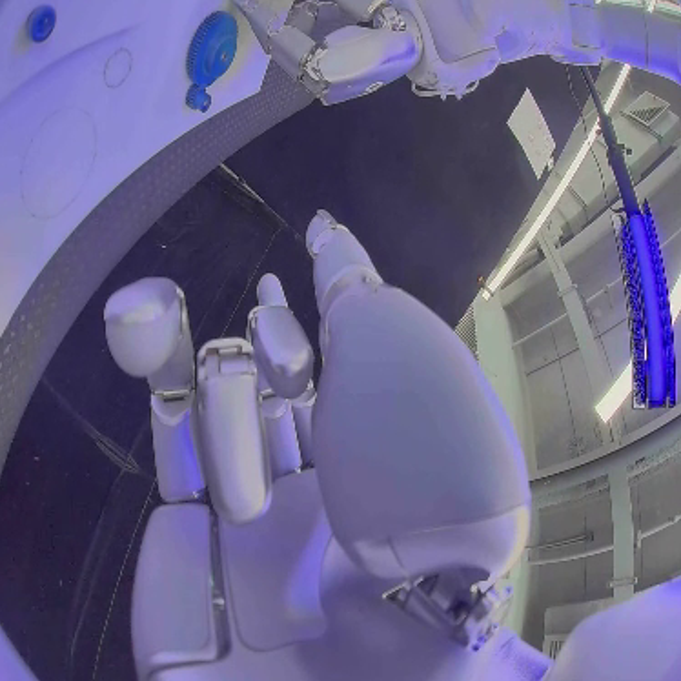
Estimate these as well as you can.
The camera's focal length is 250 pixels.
Query: Tell me if the spot at pixel [144, 457] is nearer to the camera than 110 centimeters. (yes/no)
Result: yes
Query: How far do you reckon the spot at pixel [343, 199] is from the spot at pixel [534, 321]?
Result: 285.9 centimeters
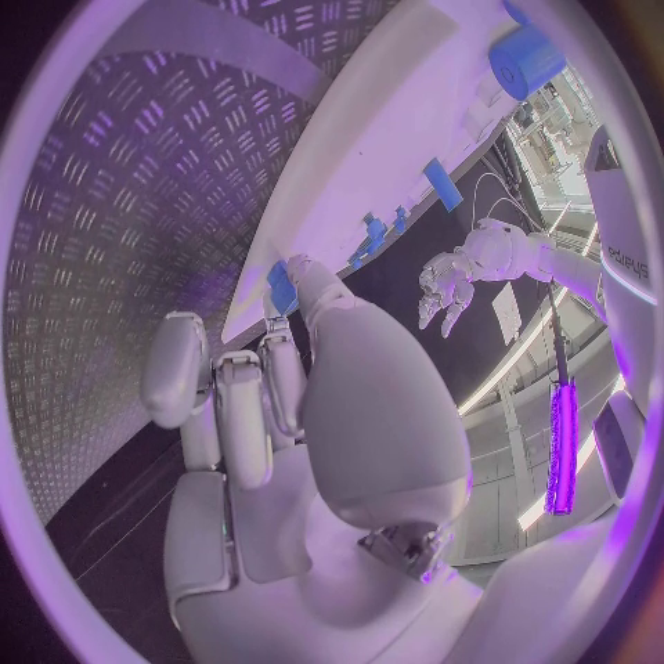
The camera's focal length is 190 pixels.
Query: Tell me if the spot at pixel [231, 263] is nearer to the camera than 4 centimeters. (yes/no)
Result: no
Query: How far do you reckon the spot at pixel [231, 263] is from the spot at pixel [277, 192]?
Result: 4.1 centimeters
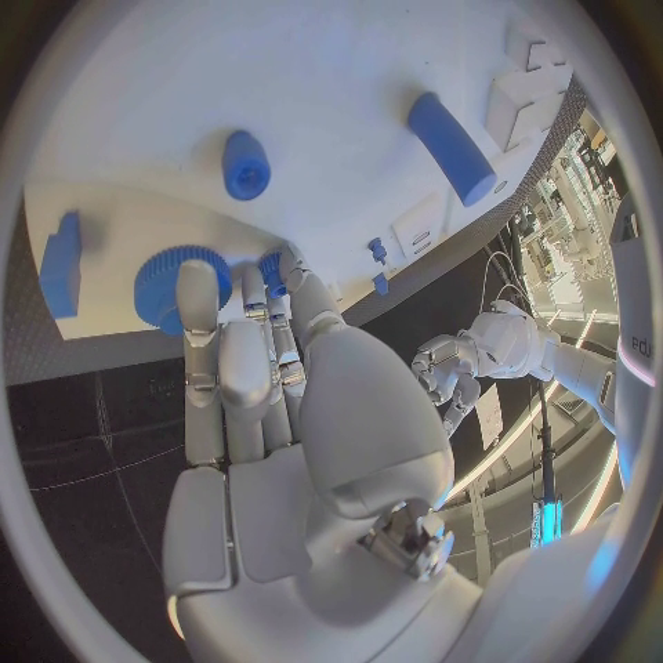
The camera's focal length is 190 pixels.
Query: Tell me if the spot at pixel [481, 279] is nearer to the camera than 140 centimeters. (yes/no)
Result: yes
Query: How far do you reckon the spot at pixel [339, 144] is from the spot at pixel [361, 189]?
Result: 3.8 centimeters
